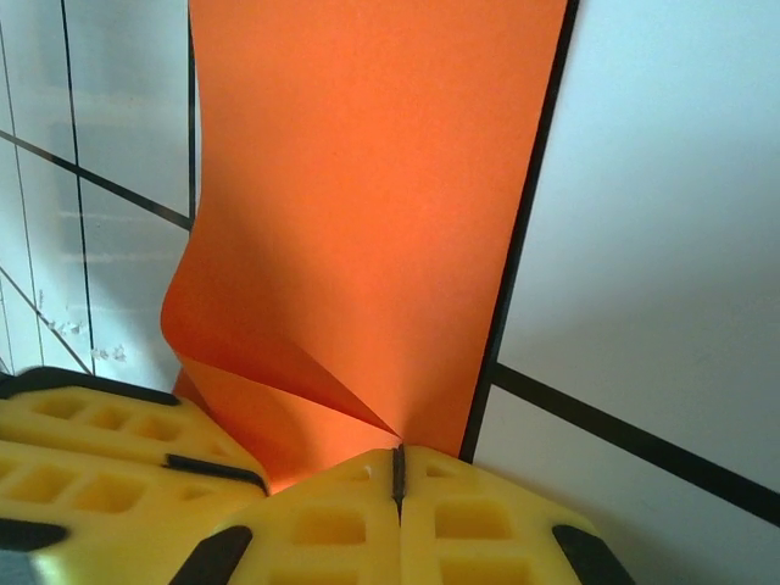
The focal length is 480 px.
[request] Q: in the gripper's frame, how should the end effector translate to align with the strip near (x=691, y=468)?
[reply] right 37 millimetres and up 25 millimetres
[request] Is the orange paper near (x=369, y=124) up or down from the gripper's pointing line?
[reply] up
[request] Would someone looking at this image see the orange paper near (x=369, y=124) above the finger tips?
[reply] yes
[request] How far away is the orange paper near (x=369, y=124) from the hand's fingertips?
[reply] 66 millimetres
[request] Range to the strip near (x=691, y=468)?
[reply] 61 millimetres
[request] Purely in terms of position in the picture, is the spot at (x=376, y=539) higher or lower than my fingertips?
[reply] lower
